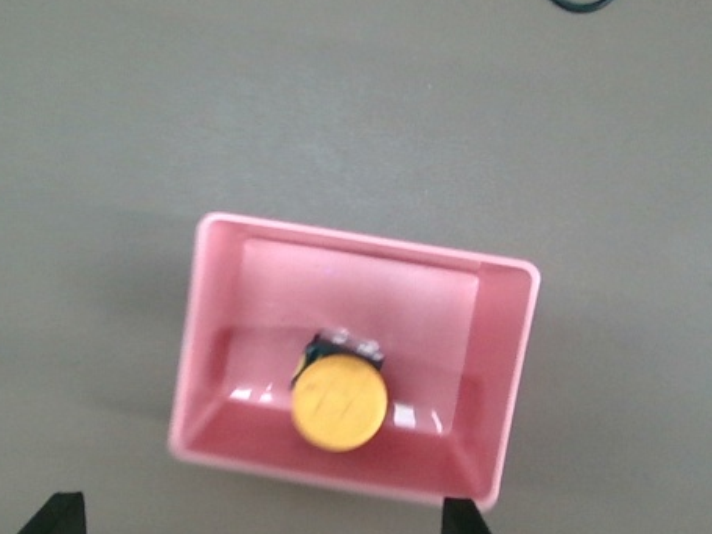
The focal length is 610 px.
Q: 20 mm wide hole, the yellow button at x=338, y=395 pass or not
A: No
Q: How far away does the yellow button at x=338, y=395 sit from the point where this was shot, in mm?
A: 240
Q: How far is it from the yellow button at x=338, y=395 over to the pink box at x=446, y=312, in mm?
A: 104
